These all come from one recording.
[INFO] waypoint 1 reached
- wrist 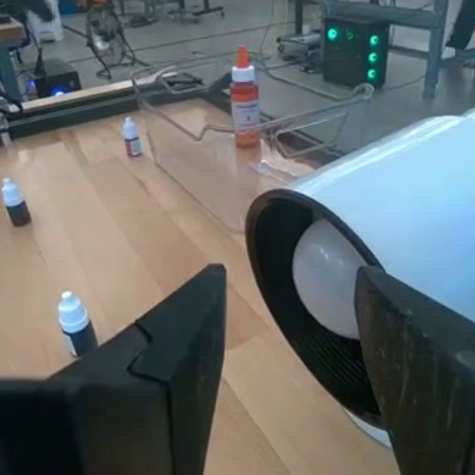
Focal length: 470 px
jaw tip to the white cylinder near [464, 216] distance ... 3.5 inches
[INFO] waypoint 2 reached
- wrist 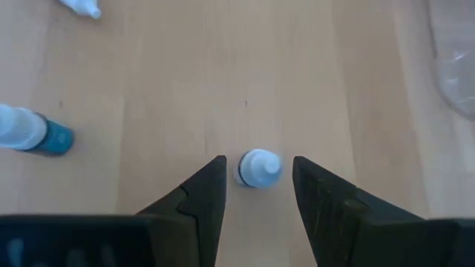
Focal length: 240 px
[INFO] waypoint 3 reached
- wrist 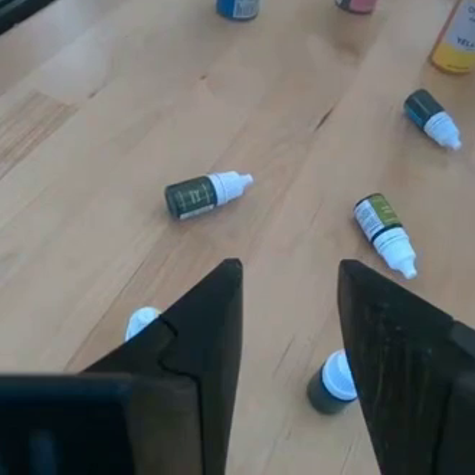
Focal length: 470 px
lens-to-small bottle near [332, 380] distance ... 7.2 inches
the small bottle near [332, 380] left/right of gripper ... right
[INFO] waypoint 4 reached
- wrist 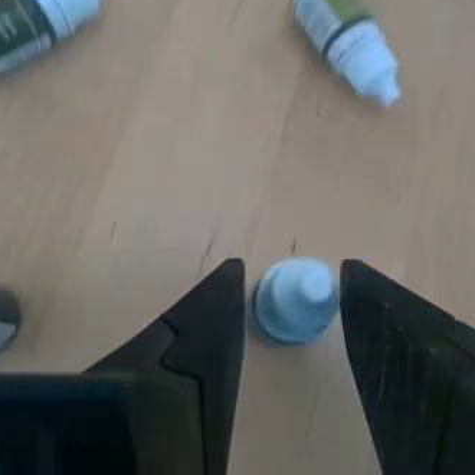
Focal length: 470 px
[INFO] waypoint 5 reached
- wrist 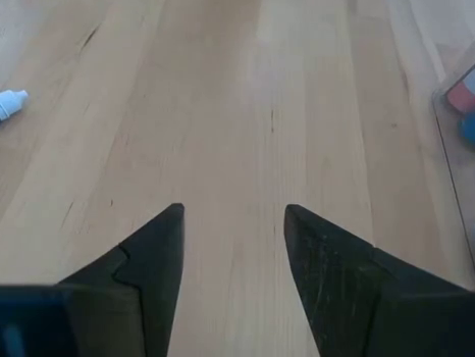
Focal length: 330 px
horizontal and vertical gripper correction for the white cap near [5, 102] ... 5.6 inches left; 0.9 inches up
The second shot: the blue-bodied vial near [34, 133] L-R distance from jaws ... 3.7 inches left
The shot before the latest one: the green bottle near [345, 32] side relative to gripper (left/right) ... right
